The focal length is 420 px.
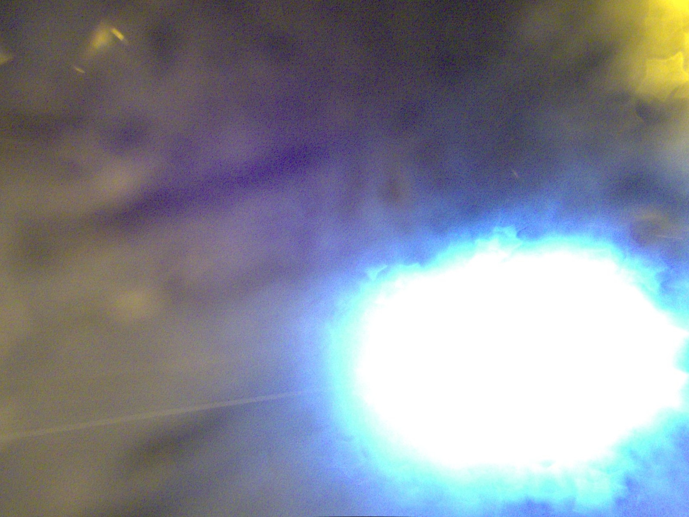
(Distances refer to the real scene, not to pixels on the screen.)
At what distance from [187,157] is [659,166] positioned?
12.3 m

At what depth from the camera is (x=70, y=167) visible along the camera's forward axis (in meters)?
5.36

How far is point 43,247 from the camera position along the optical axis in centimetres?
528

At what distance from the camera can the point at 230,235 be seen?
6282 millimetres

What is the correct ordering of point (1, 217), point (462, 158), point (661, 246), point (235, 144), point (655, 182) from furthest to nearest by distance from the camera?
point (655, 182)
point (462, 158)
point (235, 144)
point (1, 217)
point (661, 246)

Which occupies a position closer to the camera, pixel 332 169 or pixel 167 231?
pixel 167 231

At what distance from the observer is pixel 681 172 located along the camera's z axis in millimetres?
11881

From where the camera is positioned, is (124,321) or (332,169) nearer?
(124,321)

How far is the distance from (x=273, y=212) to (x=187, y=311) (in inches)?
73.1

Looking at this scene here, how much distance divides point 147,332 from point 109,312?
509 millimetres

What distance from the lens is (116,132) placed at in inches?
217

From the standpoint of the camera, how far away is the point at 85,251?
17.8 feet

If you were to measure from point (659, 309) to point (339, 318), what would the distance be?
14.9 ft

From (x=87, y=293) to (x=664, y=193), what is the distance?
14282 millimetres

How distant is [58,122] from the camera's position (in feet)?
17.2

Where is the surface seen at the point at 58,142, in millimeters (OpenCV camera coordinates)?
(-3407, -1329, 5264)

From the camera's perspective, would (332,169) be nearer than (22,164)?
No

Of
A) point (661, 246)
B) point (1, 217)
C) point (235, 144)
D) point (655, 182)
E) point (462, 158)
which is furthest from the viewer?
point (655, 182)

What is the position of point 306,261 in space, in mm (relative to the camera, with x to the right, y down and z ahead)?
(-593, 51, 6802)

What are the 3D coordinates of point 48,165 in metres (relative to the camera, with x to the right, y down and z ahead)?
(-3.51, -1.06, 5.25)

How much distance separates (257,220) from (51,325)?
2.84m

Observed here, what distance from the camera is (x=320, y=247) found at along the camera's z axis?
271 inches

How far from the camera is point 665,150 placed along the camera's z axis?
11231 mm
